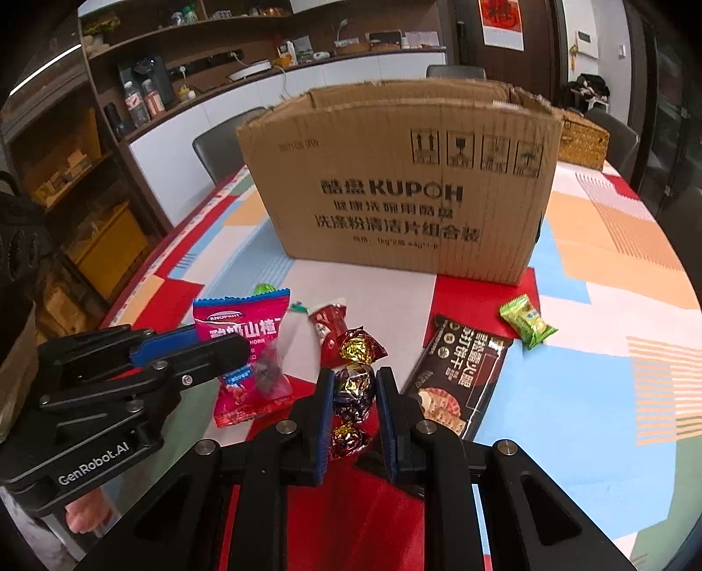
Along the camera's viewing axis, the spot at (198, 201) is 92 centimeters out.
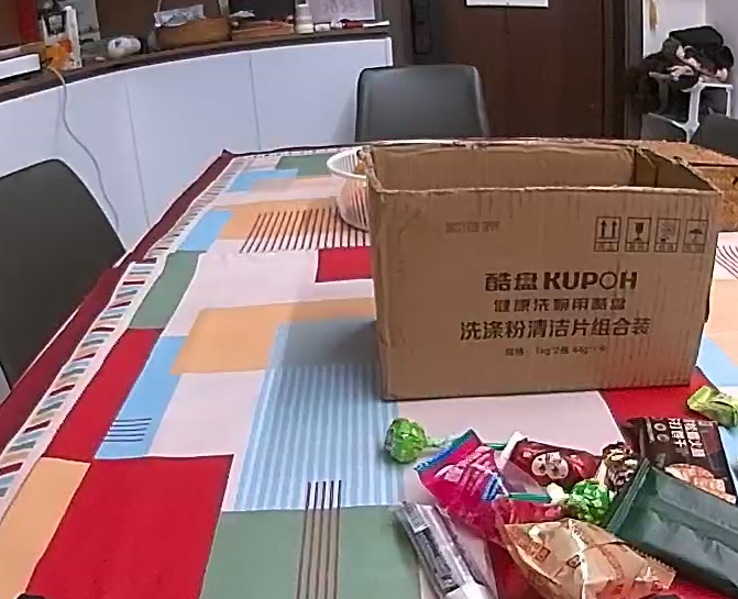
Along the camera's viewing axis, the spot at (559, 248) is 41 centimeters out.
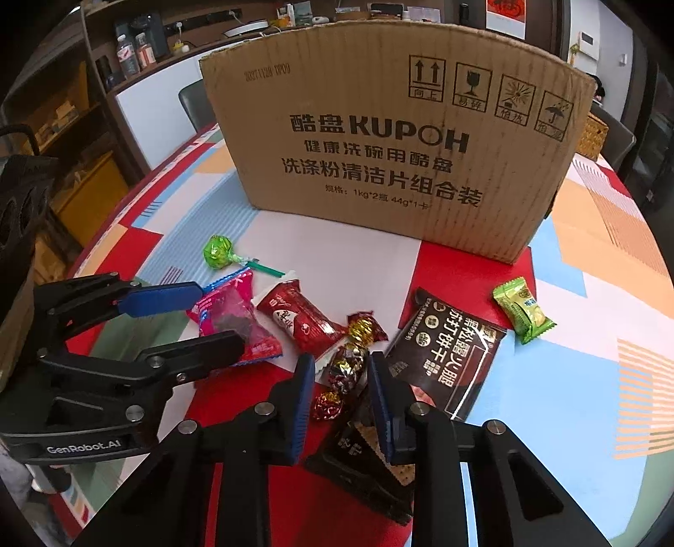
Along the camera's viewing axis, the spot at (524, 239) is 14 centimeters out.
